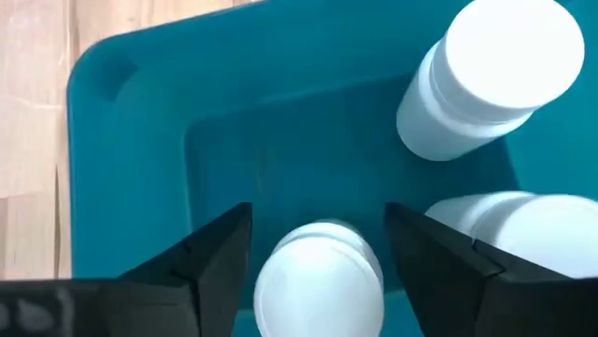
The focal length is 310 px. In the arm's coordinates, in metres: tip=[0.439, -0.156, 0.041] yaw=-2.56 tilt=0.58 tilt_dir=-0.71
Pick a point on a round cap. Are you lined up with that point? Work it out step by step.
Round cap: pixel (319, 295)
Spot straight below the gripper: (327, 217)
Gap right in the picture ≈ -0.001 m
Gap up in the picture ≈ -0.021 m
Picture right, in the arm's axes = (cos(yaw), sin(yaw)) = (cos(-2.56), sin(-2.56)) = (-0.836, -0.549)
Picture up, in the arm's axes = (-sin(yaw), cos(yaw)) = (0.549, -0.836)
Move = gap right · picture right + gap up · picture up = -0.001 · (-0.836, -0.549) + (-0.021) · (0.549, -0.836) = (-0.011, 0.018) m
New position = tip + move = (0.439, -0.156) + (-0.011, 0.018) = (0.428, -0.138) m
Length of the move = √((-0.011)² + 0.018²) = 0.021 m
Lined up (within 0.02 m)? 0.021 ≥ 0.02, so no
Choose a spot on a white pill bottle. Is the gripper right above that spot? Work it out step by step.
White pill bottle: pixel (503, 62)
Spot straight below the gripper: (327, 217)
Gap right in the picture ≈ 0.052 m
Gap up in the picture ≈ 0.042 m
Picture right, in the arm's axes = (cos(yaw), sin(yaw)) = (cos(-2.56), sin(-2.56)) = (-0.836, -0.549)
Picture up, in the arm's axes = (-sin(yaw), cos(yaw)) = (0.549, -0.836)
Move = gap right · picture right + gap up · picture up = 0.052 · (-0.836, -0.549) + 0.042 · (0.549, -0.836) = (-0.020, -0.064) m
New position = tip + move = (0.439, -0.156) + (-0.020, -0.064) = (0.419, -0.220) m
Length of the move = √((-0.020)² + (-0.064)²) = 0.067 m
Lined up (within 0.02 m)? 0.067 ≥ 0.02, so no
